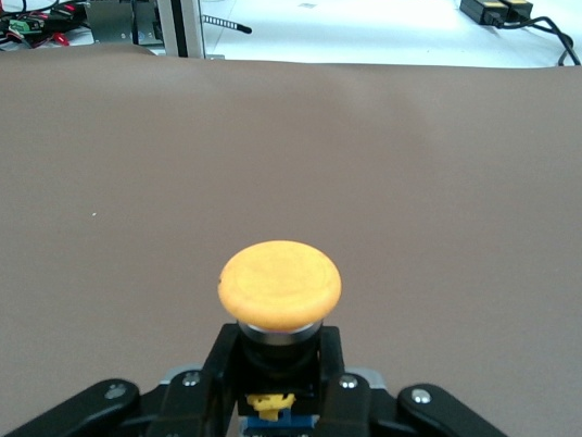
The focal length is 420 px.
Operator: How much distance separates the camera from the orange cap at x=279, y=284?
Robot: Maybe 12.2 cm.
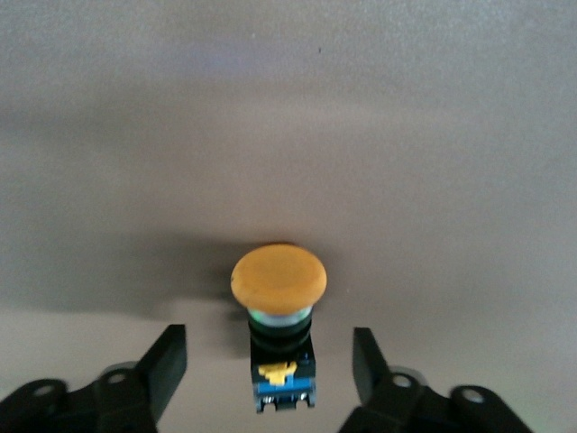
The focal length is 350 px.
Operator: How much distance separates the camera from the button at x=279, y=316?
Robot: Maybe 13.9 cm.
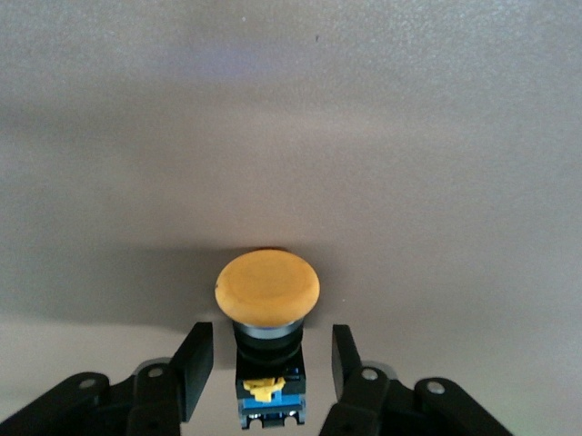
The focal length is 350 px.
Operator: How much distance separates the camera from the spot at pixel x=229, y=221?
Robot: Maybe 13.7 cm.
